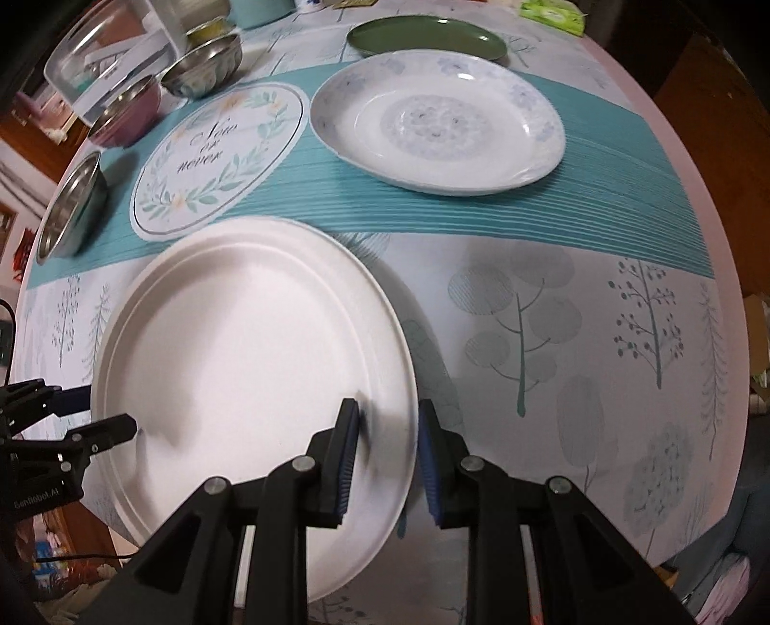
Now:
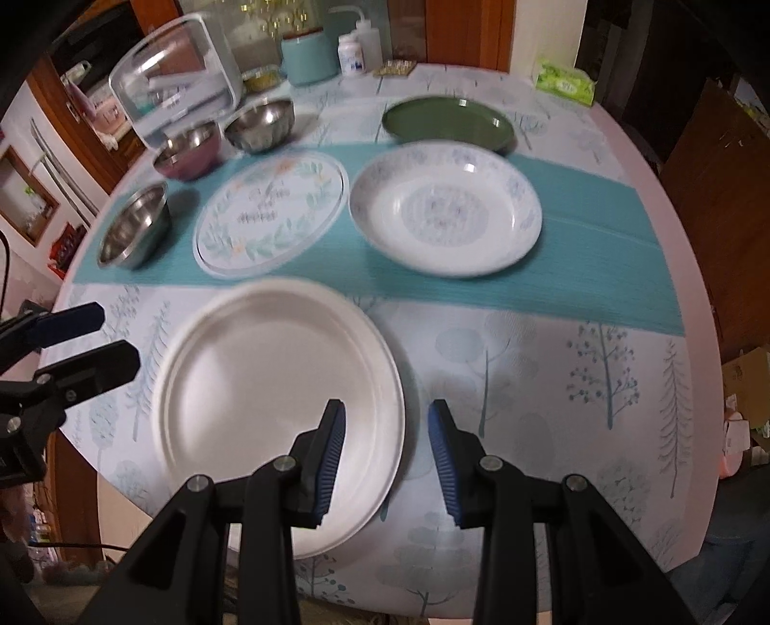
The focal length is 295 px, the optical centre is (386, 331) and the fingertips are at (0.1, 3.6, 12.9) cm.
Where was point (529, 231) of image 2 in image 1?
[550, 143]
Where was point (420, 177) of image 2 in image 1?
[400, 87]
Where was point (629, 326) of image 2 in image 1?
[666, 264]
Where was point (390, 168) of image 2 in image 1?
[360, 81]
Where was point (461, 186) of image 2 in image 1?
[454, 95]
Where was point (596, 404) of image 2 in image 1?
[645, 359]
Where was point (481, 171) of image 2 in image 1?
[476, 80]
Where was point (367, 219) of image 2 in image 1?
[336, 135]
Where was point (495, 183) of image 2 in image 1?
[496, 92]
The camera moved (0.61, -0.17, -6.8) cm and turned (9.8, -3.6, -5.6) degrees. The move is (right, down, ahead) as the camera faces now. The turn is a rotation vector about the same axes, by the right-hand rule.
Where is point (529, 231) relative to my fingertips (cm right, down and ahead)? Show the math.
In image 1: (550, 143)
Lens distortion: too large to triangulate
Depth by eye ≈ 22.5 cm
Right of the camera ≈ 12.6 cm
Down from the camera ≈ -8.8 cm
Offset = (right, down, depth) - fingertips = (12.6, -8.8, 22.5) - (0.1, 3.6, 12.9) = (12.5, -12.4, 9.6) cm
Between the fingers? no
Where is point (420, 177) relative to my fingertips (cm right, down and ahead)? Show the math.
In image 1: (400, 87)
Lens distortion: too large to triangulate
Depth by eye ≈ 27.7 cm
Right of the camera ≈ 3.6 cm
Down from the camera ≈ -16.2 cm
Offset = (right, down, depth) - fingertips = (3.6, -16.2, 27.7) - (0.1, 3.6, 12.9) = (3.5, -19.8, 14.8) cm
Between the fingers? no
